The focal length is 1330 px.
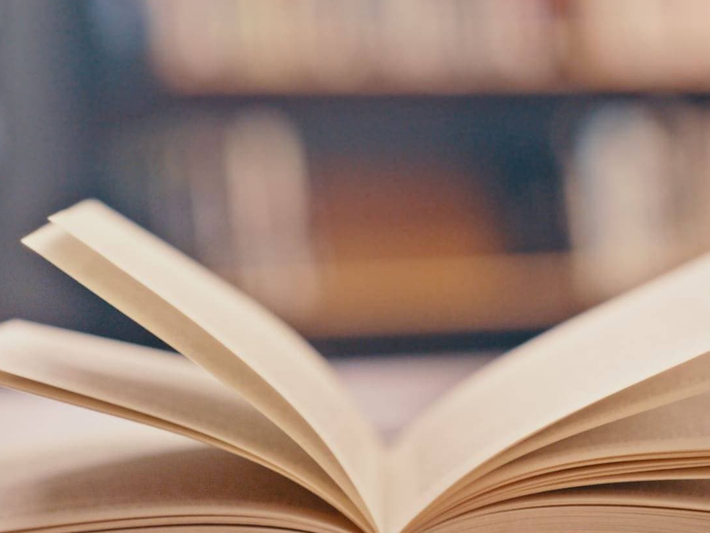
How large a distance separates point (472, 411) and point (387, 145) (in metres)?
2.06

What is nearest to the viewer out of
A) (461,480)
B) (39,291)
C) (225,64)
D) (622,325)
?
(461,480)

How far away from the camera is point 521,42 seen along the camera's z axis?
2.49m

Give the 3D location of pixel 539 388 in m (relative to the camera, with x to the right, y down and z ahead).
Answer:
(0.08, 0.05, 0.58)

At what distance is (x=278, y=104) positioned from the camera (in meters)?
2.48

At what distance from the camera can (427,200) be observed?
8.79ft

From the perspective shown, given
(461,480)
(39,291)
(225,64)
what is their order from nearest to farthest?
(461,480) → (225,64) → (39,291)

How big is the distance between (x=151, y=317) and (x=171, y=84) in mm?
1833

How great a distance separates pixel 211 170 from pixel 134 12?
317 mm

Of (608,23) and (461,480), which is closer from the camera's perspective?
(461,480)

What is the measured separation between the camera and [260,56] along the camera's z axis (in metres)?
2.36

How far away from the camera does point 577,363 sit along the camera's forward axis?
0.59 m

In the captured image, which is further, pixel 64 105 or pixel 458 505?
pixel 64 105

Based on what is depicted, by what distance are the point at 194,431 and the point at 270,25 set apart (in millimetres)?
1936

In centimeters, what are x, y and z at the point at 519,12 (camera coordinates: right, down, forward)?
(31, -48, 249)

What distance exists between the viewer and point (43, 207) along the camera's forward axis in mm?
2745

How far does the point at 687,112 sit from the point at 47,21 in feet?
4.30

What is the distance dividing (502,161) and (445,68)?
1.07ft

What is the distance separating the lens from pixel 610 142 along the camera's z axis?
262cm

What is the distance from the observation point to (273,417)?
1.62ft

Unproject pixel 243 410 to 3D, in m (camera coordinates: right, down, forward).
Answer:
(-0.05, 0.06, 0.57)

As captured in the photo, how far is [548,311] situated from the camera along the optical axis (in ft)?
8.59
